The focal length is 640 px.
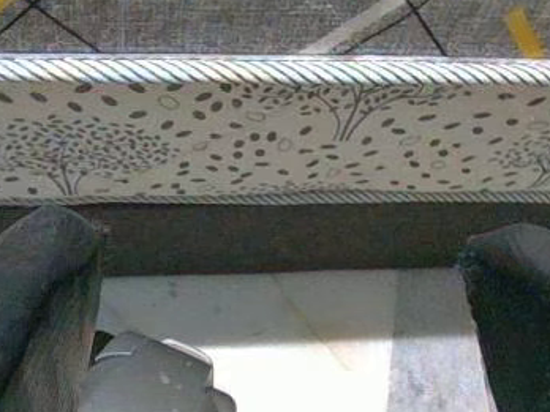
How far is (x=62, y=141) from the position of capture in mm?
294

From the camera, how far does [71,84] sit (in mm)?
252

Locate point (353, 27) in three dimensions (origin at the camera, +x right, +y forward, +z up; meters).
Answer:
(0.030, 0.257, 0.070)

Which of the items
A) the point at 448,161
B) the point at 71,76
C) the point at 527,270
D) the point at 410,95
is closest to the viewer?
the point at 527,270

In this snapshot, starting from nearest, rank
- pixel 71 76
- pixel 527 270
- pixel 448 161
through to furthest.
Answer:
pixel 527 270
pixel 71 76
pixel 448 161

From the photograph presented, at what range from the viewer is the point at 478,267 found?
96 mm

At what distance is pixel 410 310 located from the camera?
0.65 metres

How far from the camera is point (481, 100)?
0.990 ft

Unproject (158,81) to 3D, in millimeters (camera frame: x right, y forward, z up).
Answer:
(-47, 258, 50)

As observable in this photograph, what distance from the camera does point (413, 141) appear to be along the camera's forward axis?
1.092ft

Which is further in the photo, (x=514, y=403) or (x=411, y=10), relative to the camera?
(x=411, y=10)

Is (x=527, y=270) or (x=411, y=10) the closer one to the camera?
(x=527, y=270)

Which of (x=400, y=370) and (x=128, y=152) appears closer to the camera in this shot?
(x=128, y=152)

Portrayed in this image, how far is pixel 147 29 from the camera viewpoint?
0.24 meters

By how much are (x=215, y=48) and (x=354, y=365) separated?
1.410 ft

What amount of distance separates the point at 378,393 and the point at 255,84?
423 mm

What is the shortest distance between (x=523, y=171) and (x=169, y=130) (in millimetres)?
214

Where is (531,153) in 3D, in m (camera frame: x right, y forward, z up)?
(0.140, 0.363, 0.028)

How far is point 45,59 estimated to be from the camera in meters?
0.24

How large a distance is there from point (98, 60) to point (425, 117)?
0.506ft

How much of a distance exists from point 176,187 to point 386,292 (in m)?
0.35

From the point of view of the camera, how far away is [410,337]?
63.6 cm

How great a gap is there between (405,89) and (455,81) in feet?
0.07
